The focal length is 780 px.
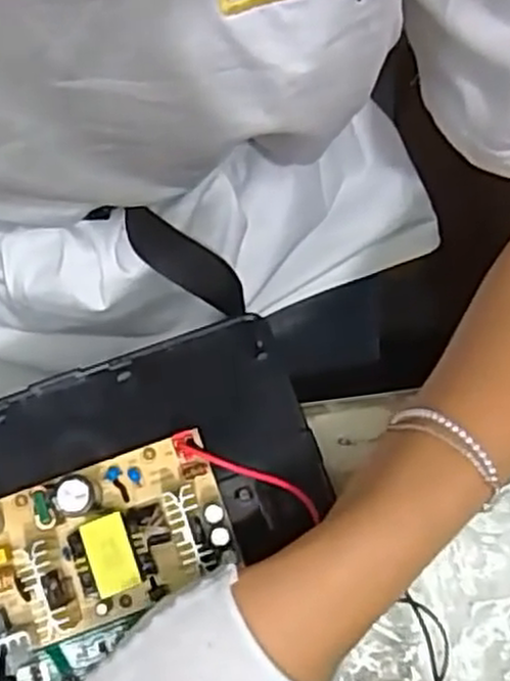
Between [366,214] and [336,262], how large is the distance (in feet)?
0.12

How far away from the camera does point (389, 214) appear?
1.742 feet

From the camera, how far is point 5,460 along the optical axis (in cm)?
32.9

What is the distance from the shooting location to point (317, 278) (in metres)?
0.53

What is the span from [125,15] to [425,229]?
1.108ft

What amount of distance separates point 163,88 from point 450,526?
0.19 meters

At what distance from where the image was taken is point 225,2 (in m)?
0.26

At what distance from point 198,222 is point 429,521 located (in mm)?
231

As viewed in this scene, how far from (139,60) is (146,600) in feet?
0.68

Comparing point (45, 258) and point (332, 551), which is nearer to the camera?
point (332, 551)

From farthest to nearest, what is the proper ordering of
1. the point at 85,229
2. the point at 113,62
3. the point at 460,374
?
1. the point at 85,229
2. the point at 460,374
3. the point at 113,62

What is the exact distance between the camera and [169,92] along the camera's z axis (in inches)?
11.39

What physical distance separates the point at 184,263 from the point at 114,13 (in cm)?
17.7

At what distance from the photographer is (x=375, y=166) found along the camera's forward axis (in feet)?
1.72

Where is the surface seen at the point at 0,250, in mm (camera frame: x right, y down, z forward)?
(-143, -51, 432)

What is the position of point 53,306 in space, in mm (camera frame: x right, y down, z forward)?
(-113, -19, 436)

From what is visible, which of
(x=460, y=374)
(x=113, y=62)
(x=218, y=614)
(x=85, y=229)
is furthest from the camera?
(x=85, y=229)

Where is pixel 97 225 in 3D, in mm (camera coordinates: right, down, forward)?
(-86, -63, 424)

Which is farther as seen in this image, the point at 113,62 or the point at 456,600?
the point at 456,600

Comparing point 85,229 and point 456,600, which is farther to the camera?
point 85,229

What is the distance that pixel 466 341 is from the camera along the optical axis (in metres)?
0.33

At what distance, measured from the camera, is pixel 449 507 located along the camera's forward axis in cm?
27.0

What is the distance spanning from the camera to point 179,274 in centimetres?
42.1
